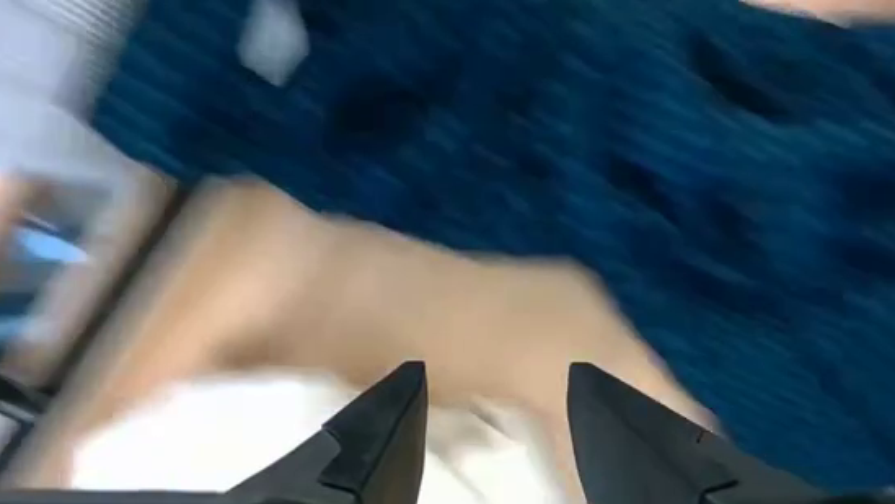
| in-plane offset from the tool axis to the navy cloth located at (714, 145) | 127 mm to the right; 36 mm up. |
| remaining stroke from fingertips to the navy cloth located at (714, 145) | 194 mm. |
